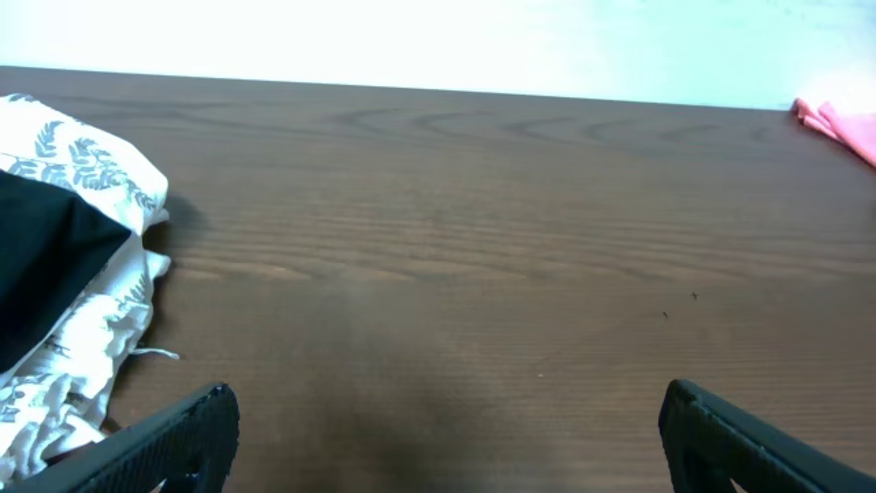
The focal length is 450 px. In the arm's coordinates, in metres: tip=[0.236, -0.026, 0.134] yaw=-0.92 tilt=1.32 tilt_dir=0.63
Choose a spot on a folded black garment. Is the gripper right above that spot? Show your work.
Folded black garment: at (40, 260)
Where the gripper would land: below the picture
Error right in the picture ≈ -0.177 m
Error up in the picture ≈ 0.097 m
Picture right, in the arm's axes = (cos(yaw), sin(yaw)) = (cos(-0.92), sin(-0.92)) = (0.606, -0.796)
Picture up, in the arm's axes = (-sin(yaw), cos(yaw)) = (0.796, 0.606)
Move = error right × picture right + error up × picture up = -0.177 × (0.606, -0.796) + 0.097 × (0.796, 0.606) = (-0.030, 0.200) m
New position = tip + move = (0.236, -0.026) + (-0.030, 0.200) = (0.206, 0.174) m
Length of the move = √((-0.030)² + 0.200²) = 0.202 m
Lined up (within 0.02 m)? 0.202 ≥ 0.02, so no
